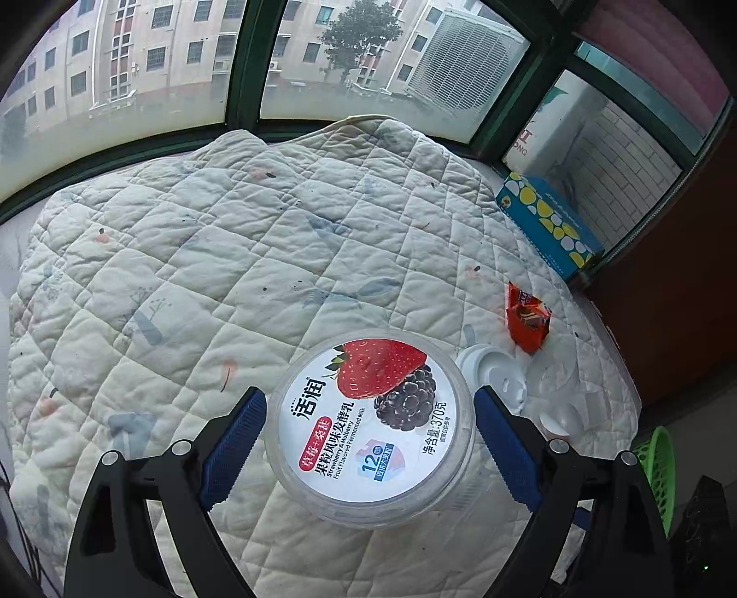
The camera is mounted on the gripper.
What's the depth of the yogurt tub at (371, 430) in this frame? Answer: 0.110m
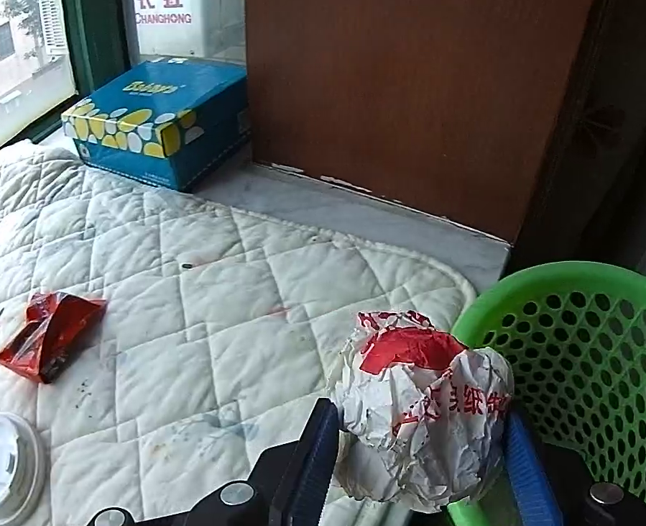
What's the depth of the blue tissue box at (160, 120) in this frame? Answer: 0.411m
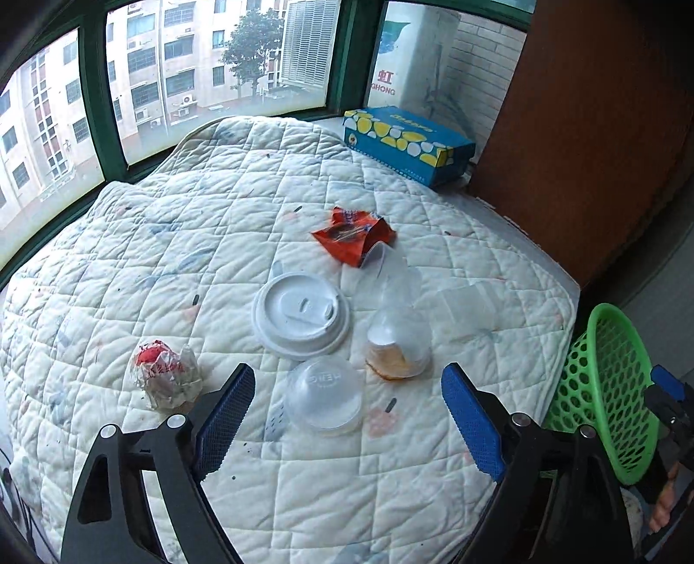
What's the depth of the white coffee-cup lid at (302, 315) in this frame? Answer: 0.234m
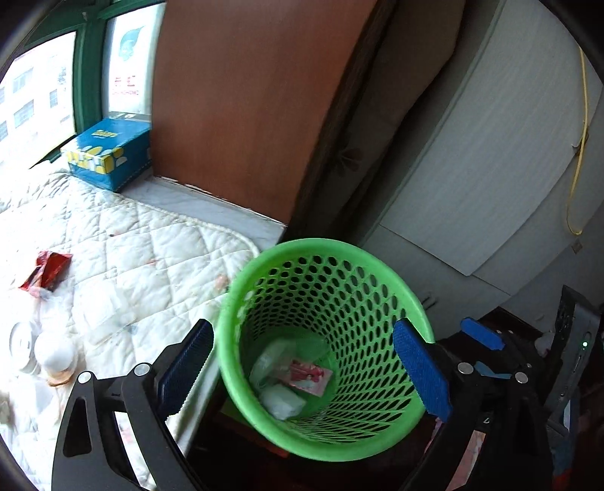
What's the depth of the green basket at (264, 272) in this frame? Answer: 0.269m
